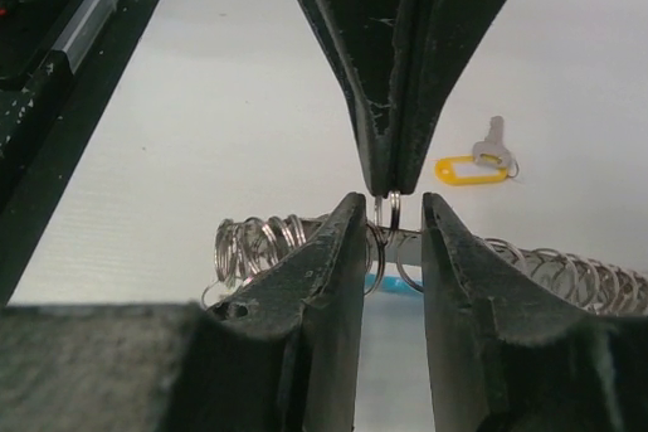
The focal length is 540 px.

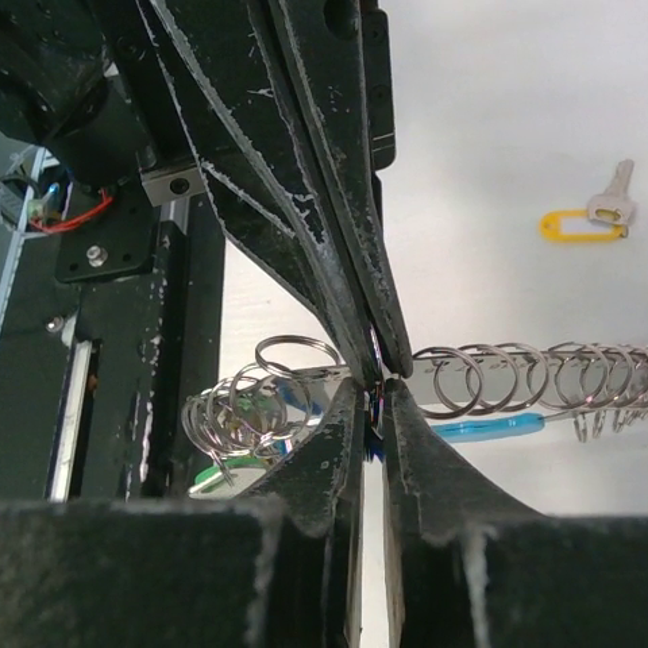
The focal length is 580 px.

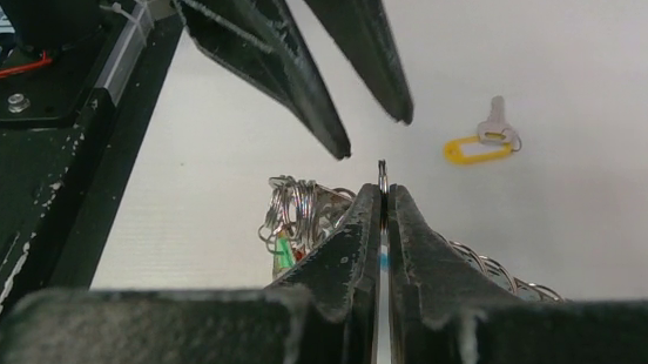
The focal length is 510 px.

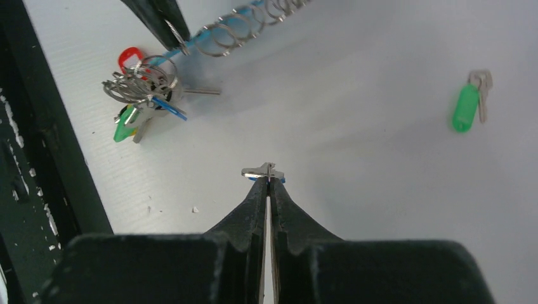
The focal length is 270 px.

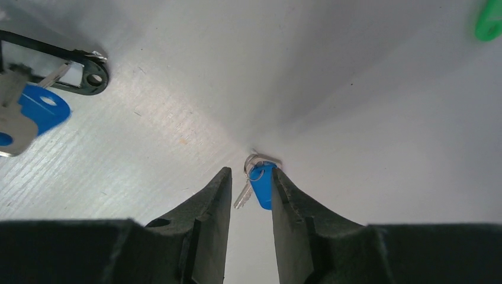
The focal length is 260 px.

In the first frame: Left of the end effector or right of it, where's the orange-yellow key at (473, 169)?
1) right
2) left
1
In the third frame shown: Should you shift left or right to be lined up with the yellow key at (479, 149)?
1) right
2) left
1
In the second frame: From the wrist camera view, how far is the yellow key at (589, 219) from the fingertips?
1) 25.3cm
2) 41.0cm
1
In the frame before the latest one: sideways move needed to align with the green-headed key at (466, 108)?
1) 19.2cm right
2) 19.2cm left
1
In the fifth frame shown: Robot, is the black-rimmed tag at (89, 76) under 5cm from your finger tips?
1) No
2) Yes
1
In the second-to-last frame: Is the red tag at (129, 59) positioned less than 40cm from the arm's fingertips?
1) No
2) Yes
2
